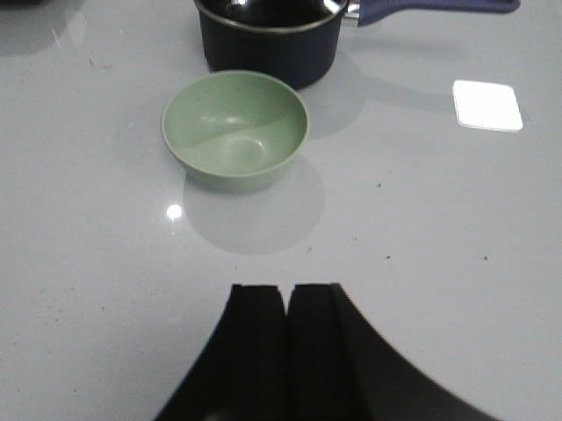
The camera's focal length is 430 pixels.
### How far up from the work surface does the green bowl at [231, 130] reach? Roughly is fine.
It's 54 mm tall.

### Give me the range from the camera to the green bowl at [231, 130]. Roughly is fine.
It's roughly 472 mm from the lens.

